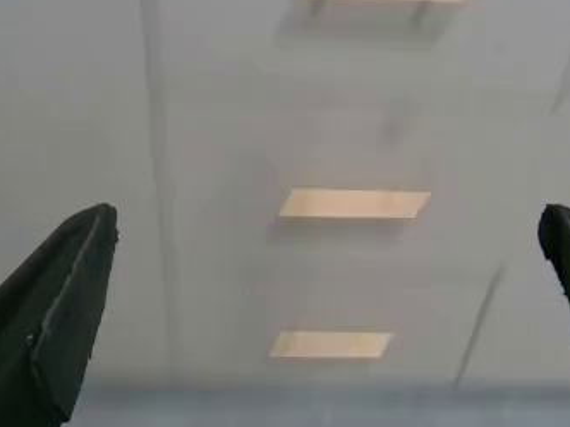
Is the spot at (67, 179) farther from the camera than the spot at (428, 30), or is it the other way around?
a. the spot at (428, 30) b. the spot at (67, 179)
b
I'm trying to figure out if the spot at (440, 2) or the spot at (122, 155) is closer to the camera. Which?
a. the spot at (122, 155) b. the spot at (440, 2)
b
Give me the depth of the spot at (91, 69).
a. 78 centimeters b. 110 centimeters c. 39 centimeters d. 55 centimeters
d
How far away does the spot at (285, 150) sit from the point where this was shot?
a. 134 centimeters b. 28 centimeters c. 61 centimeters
c
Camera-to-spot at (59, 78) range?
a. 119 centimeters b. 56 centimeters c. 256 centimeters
b
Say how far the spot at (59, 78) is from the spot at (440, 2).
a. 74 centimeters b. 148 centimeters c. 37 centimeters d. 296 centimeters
c
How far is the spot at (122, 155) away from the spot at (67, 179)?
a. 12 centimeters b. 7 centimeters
b
